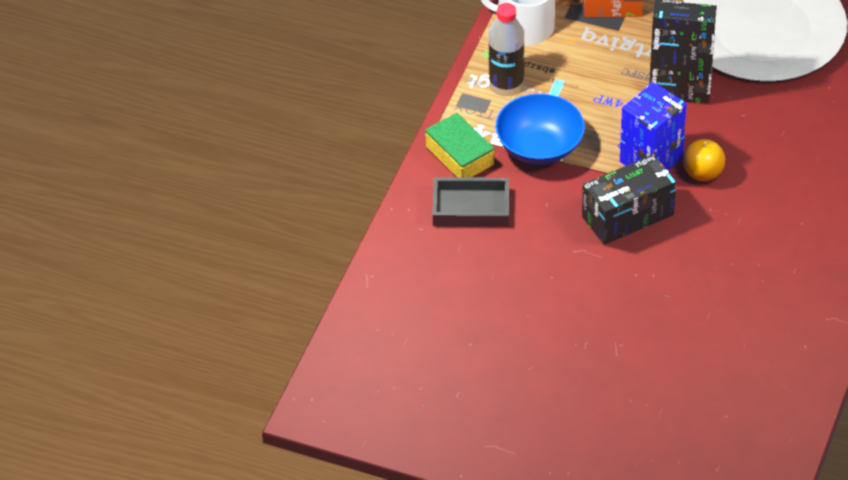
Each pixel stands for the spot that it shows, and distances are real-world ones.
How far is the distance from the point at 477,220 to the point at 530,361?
269 mm

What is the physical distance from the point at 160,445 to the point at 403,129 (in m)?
0.88

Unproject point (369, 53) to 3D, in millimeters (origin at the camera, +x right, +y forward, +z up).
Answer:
(-110, 6017, 375)

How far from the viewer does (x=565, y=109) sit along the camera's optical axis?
4558 millimetres

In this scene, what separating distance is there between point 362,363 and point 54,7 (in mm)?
2059

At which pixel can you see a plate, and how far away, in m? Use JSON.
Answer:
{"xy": [775, 36], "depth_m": 4.694}

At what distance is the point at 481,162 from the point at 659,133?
0.28m

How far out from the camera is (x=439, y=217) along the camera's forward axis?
4.44 meters

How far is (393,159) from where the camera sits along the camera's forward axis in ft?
19.11

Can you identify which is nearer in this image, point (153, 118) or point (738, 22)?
point (738, 22)

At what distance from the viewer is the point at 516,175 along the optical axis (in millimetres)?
4520

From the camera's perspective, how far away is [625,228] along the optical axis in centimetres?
442.2

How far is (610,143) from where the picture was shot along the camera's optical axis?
455.6 cm

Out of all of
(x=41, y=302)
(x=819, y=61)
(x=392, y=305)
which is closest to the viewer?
(x=392, y=305)

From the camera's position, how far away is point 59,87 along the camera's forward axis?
5.97 meters

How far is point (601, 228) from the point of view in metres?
4.41

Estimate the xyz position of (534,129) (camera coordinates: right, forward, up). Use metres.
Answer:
(0.169, 4.572, 0.169)

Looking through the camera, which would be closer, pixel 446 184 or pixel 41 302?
pixel 446 184
